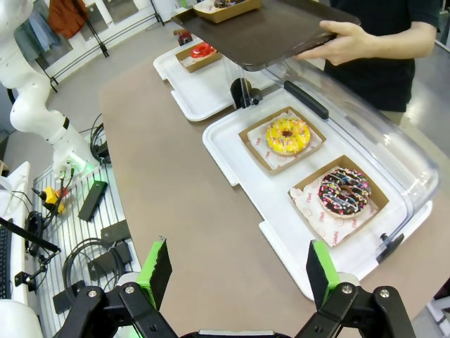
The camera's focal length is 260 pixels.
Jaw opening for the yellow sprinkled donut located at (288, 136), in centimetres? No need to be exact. Just about 9 cm.
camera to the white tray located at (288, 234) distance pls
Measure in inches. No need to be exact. Depth: 17 in.
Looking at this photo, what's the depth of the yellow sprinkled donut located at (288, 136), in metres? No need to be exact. It's 0.52 m away.
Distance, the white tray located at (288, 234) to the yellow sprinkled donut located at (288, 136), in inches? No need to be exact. About 8 in.
